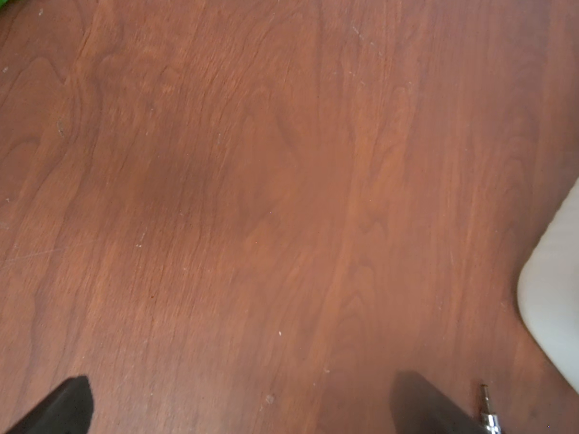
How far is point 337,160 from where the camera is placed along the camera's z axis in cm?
25.6

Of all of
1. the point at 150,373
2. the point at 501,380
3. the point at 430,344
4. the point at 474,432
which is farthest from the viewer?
the point at 501,380

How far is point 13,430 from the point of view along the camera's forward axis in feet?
0.209

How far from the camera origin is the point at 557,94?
0.363 meters

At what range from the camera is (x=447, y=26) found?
313 millimetres

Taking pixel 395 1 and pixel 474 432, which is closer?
pixel 474 432

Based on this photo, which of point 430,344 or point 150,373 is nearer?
point 150,373

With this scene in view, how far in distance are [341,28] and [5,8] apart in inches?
9.41

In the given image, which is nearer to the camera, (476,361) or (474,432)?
(474,432)

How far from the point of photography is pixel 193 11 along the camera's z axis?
0.718 ft

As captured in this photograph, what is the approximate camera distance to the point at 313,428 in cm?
23.4

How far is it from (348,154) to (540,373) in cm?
24.8

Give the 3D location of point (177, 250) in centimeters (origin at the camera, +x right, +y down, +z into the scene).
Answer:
(-7.4, 2.0, 20.4)

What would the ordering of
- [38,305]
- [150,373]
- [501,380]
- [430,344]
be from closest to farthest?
[38,305] < [150,373] < [430,344] < [501,380]

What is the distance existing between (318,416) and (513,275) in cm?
21.0

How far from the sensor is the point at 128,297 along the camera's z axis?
7.54 inches

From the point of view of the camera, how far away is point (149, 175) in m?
0.200

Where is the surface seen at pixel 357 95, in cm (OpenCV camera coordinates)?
(5.3, -9.3, 26.7)

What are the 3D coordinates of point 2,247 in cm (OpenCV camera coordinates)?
(-16.6, 1.7, 16.6)

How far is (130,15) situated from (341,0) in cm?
17.0

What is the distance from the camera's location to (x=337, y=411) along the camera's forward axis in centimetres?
24.1

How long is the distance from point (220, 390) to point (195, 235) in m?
0.095

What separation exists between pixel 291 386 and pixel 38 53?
0.264m
